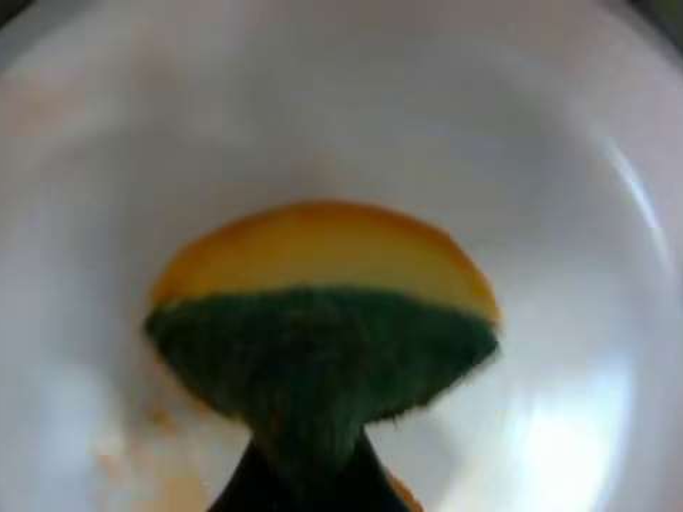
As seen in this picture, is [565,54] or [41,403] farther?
[565,54]

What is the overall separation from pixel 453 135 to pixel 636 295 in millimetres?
68

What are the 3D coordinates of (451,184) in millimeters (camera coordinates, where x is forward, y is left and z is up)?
(113, -26, 17)

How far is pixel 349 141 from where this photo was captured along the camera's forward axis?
0.104 m

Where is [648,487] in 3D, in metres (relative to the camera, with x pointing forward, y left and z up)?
(0.134, -0.086, -0.065)

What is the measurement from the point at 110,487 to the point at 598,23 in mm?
158

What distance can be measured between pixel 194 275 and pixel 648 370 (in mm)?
125

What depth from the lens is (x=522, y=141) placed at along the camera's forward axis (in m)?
0.116

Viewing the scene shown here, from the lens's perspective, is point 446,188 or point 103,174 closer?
point 103,174

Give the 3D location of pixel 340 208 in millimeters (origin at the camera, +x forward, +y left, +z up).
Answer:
(106, 0, 11)

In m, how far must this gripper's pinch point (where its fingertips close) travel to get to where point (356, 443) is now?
0.021

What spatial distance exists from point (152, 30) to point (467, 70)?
7.0 cm

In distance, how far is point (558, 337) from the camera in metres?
0.123

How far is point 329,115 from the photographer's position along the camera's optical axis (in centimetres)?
10.2

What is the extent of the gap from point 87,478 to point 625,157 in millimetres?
150

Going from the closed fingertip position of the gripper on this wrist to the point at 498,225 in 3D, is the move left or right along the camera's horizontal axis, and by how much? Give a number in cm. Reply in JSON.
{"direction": "right", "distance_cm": 4.5}

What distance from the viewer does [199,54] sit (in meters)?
0.092

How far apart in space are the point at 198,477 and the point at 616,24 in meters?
0.149

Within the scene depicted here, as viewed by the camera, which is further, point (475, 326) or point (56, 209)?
point (475, 326)

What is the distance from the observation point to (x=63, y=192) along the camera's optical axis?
0.090m

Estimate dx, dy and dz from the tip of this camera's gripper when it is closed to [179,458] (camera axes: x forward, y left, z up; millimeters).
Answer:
(4, 29, -11)

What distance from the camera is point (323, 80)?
3.96 inches

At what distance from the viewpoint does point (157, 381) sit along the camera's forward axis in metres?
0.096

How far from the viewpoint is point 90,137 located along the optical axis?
9.0 centimetres

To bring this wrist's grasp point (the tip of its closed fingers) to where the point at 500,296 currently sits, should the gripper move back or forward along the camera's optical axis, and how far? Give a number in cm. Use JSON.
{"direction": "forward", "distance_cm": 2.4}
